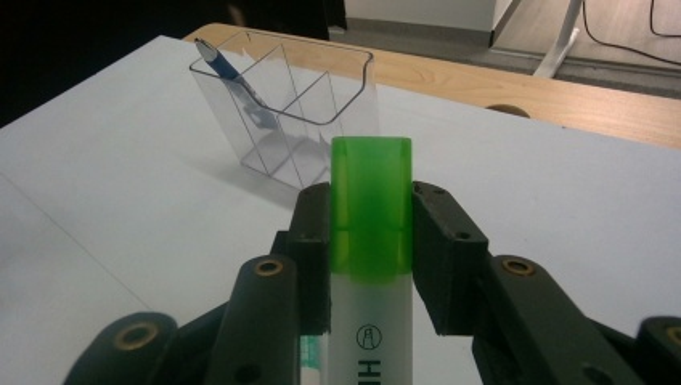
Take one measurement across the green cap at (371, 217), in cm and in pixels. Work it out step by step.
Actual span ≈ 3.9 cm
Edge pixels: (371, 137), (371, 281)
Span in pixels = 281 - 137 = 144 px
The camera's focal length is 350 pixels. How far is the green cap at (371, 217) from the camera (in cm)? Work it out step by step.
Depth = focal length × actual span / span in pixels = 350 × 3.9 / 144 = 9.5 cm
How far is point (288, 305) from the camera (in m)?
0.060
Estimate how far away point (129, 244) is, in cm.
28.7
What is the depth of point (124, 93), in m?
0.460
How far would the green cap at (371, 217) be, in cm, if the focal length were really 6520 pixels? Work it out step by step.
Depth = focal length × actual span / span in pixels = 6520 × 3.9 / 144 = 176.6 cm
